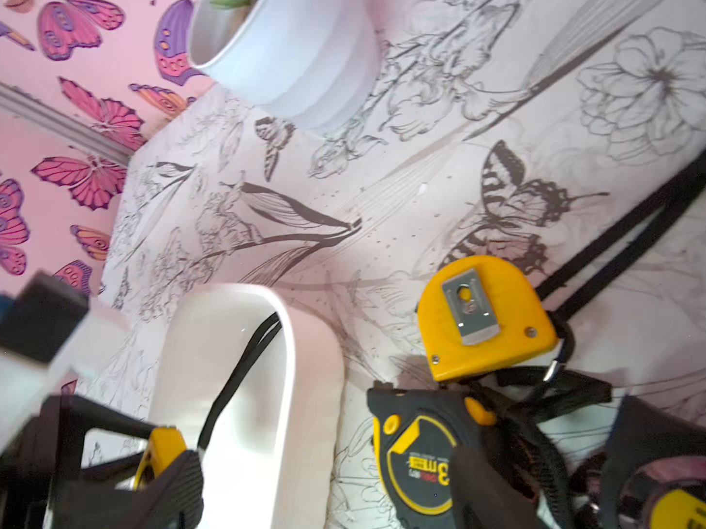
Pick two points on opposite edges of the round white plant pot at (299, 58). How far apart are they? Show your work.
True size ≈ 14.5 cm
Edges: (194, 66), (380, 66)
Size in the image = 380 - 194 = 186 px
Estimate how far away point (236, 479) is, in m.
0.28
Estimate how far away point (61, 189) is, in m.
0.70
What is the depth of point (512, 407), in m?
0.15
